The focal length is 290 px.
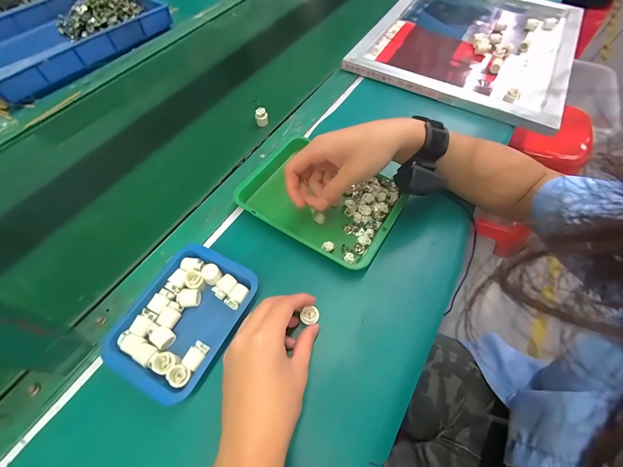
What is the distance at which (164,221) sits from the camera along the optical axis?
18.07 inches

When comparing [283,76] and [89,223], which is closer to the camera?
[89,223]

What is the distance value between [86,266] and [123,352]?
6.08 inches

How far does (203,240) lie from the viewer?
40.8 cm

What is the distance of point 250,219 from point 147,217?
17.4 cm

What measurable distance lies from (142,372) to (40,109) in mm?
564

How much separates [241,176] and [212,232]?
103mm

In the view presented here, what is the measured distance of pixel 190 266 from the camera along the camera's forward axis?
357mm

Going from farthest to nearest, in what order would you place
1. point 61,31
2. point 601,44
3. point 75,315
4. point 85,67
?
point 601,44, point 61,31, point 85,67, point 75,315

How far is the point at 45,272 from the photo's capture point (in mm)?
371

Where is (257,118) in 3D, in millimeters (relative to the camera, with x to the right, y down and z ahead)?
(-97, -207, 516)

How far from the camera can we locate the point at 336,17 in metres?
0.87

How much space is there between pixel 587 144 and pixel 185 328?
1112mm

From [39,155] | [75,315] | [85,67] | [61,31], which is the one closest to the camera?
[75,315]

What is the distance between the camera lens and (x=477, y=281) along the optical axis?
3.763ft

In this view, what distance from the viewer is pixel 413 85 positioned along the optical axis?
548mm

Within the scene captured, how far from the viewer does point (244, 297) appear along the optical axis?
13.51 inches

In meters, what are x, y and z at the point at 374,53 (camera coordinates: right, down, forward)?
(0.134, -0.386, 0.615)

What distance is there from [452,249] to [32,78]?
0.81 m

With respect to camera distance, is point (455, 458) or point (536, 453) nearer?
point (536, 453)

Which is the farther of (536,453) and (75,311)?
(75,311)

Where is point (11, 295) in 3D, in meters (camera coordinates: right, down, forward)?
(-0.377, 0.078, 0.360)

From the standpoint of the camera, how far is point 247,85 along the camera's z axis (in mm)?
571
